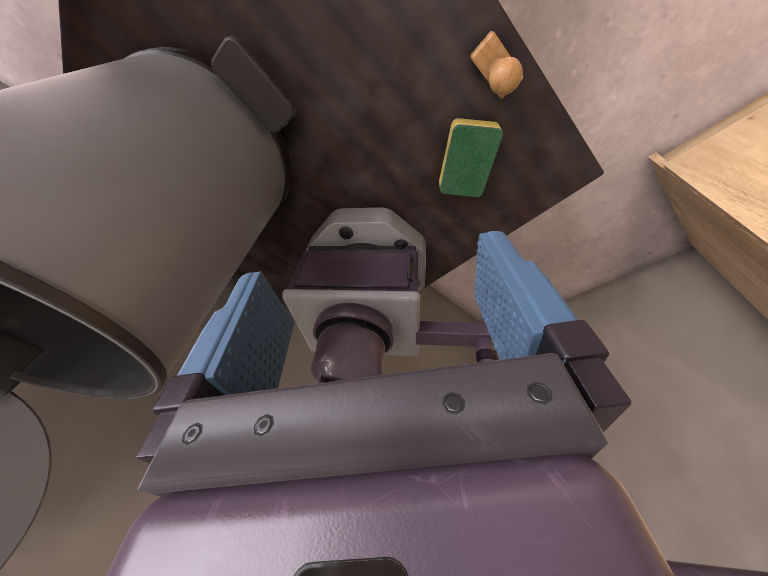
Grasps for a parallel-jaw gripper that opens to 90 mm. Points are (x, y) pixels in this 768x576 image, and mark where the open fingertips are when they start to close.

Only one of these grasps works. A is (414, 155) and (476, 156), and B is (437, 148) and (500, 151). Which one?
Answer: B

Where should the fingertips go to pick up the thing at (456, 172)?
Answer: [[437, 153], [496, 159]]

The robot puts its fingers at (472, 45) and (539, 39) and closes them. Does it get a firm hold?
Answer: No

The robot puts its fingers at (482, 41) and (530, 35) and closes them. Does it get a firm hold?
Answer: No

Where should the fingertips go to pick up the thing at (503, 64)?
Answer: [[482, 95], [523, 46]]

